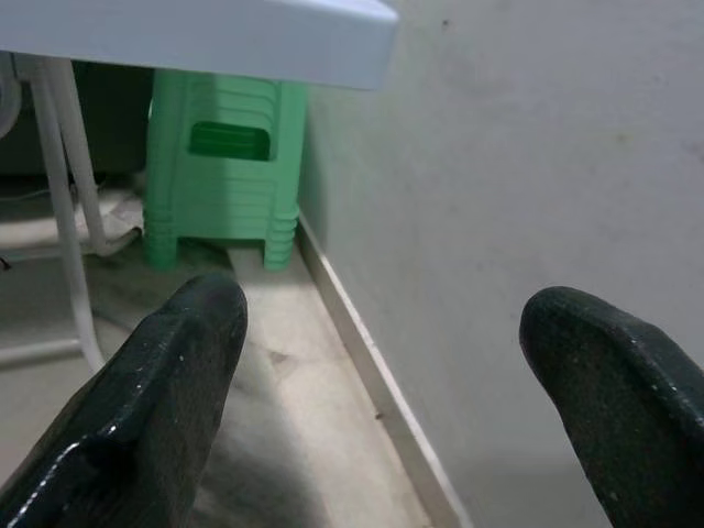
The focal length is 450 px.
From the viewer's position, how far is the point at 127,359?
0.066 m

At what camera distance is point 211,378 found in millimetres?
81

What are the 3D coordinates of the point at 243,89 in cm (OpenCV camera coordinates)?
(-21.4, -33.2, 84.6)

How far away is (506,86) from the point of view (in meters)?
0.572

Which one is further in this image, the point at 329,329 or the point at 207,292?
the point at 329,329

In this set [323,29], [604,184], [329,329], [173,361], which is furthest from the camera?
[329,329]

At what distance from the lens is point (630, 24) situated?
0.442m

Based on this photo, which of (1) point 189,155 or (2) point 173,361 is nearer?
(2) point 173,361

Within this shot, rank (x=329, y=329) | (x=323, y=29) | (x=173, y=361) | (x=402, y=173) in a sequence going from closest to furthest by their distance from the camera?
(x=173, y=361) → (x=323, y=29) → (x=402, y=173) → (x=329, y=329)

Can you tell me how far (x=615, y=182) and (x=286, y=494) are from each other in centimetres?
70.4

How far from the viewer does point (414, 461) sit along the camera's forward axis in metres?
0.824

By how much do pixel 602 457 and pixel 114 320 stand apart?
0.957 metres

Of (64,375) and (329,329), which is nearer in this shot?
(64,375)

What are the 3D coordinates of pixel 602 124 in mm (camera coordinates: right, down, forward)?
(261, -149, 474)

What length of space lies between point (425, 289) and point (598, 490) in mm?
693

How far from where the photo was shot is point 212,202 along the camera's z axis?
0.955 meters

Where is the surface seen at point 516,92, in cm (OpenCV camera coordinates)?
(20.1, -21.6, 56.1)

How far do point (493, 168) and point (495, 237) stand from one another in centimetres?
9.2

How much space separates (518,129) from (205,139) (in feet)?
1.971

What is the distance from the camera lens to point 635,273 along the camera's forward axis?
45.9 cm

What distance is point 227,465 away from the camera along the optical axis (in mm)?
791

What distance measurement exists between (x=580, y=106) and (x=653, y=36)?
0.087 metres

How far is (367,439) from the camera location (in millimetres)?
878
